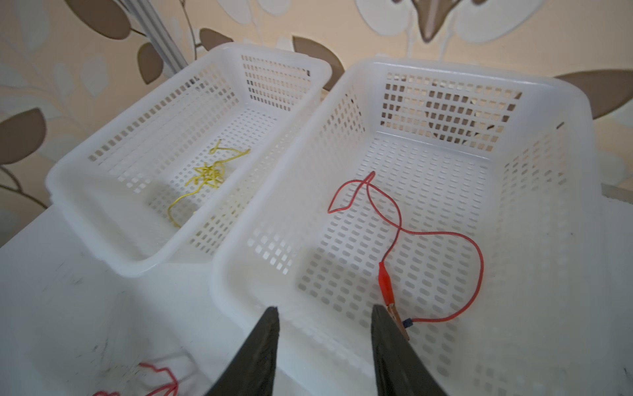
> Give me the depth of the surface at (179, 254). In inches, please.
Around 8 in
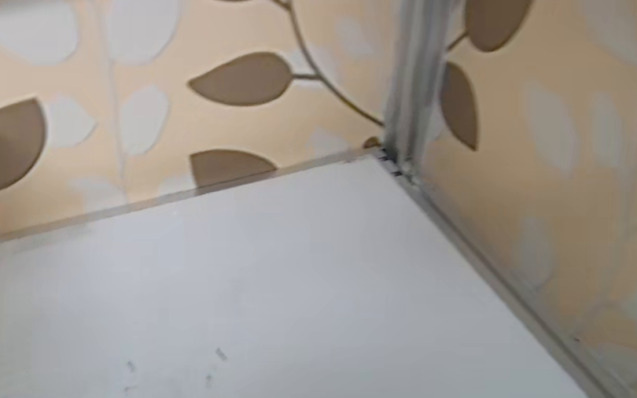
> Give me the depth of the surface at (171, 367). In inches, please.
Around 15 in
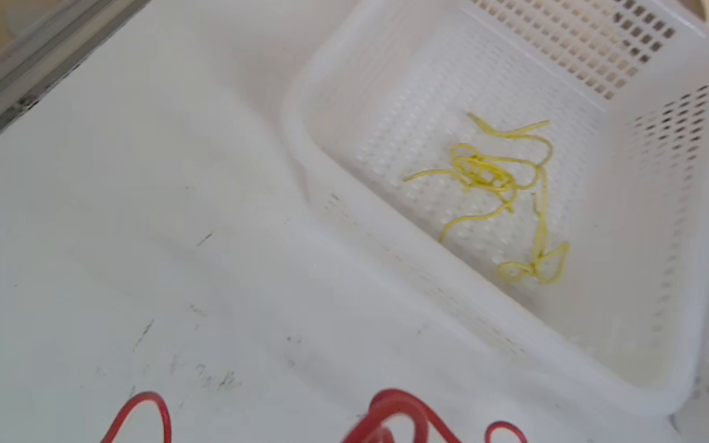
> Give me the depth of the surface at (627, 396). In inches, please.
Around 11 in
